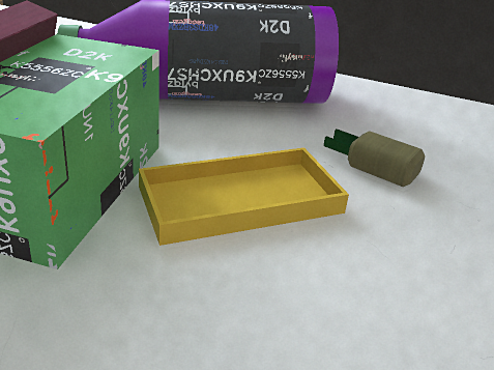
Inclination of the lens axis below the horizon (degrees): 34
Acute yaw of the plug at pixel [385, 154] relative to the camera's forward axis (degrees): 58
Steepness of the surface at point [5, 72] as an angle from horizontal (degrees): 0
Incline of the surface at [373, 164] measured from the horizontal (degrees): 89
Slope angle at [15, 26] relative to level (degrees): 17
